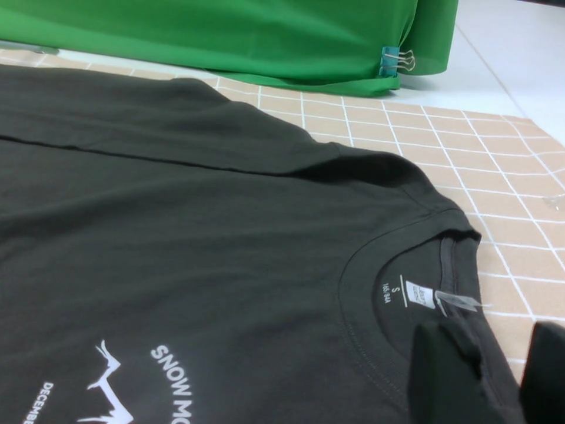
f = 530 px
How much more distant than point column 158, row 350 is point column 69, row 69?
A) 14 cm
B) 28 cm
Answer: B)
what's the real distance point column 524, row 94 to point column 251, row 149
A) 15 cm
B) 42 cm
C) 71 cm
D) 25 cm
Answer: B)
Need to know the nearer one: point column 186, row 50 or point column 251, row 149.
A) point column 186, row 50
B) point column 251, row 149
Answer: B)
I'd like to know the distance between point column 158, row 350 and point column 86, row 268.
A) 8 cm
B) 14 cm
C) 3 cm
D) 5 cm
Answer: A)
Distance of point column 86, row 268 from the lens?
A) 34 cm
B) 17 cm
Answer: A)
